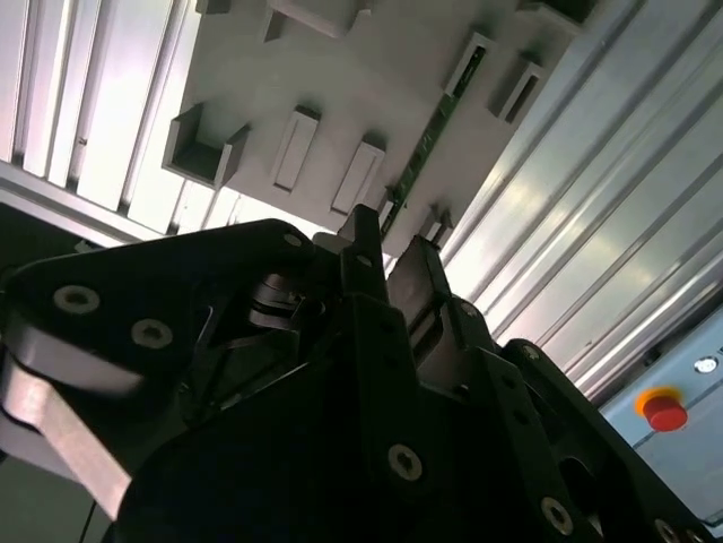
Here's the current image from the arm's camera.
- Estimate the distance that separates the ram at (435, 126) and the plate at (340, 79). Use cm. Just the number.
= 6.7
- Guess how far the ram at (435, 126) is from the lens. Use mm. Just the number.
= 289
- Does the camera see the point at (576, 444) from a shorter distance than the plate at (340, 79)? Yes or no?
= Yes.
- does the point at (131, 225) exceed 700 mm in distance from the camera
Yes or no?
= No.
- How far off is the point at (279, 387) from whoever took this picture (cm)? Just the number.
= 7.8
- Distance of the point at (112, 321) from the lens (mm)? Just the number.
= 71
